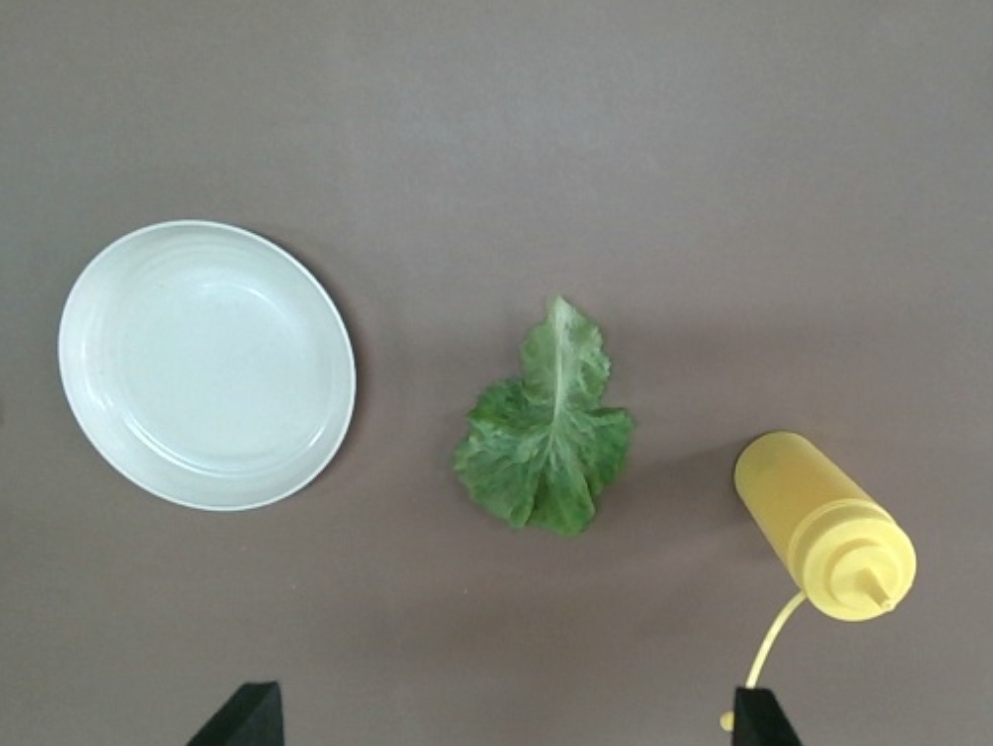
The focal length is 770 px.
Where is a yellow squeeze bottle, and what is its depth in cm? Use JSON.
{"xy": [841, 545], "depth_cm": 40.2}
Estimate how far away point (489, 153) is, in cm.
50.2
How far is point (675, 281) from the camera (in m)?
0.528
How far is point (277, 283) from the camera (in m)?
0.512
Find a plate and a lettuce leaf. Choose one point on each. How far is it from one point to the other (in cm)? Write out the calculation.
Plate: at (208, 361), depth ≈ 52.9 cm
Lettuce leaf: at (542, 450), depth ≈ 54.0 cm
Offset across the image ≈ 24.0 cm
Depth offset = 54.0 - 52.9 = 1.1 cm
Total distance = sqrt(offset across the image^2 + depth offset^2) = sqrt(24.0^2 + 1.1^2) = 24.0 cm
